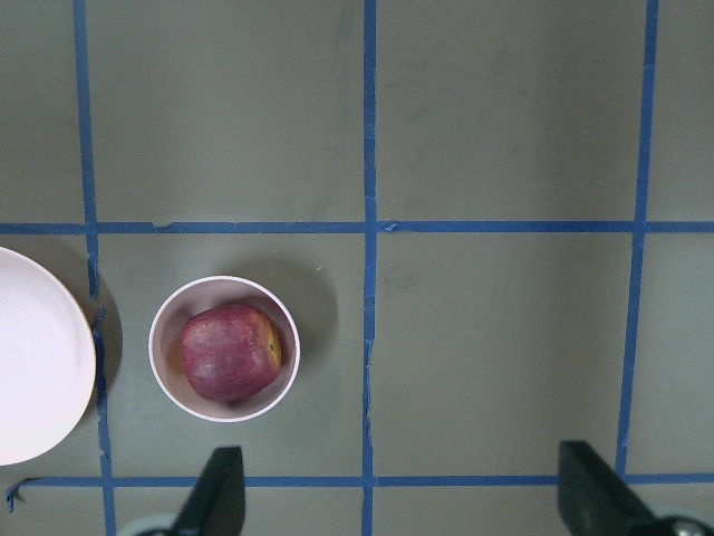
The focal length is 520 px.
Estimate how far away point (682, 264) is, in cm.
45.4
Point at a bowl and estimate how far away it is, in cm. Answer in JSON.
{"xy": [202, 295], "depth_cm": 43.0}
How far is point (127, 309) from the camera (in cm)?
45.8
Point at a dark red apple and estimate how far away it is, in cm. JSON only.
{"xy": [229, 341], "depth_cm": 40.0}
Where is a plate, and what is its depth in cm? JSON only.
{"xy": [48, 362], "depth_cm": 46.0}
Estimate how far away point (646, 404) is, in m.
0.472
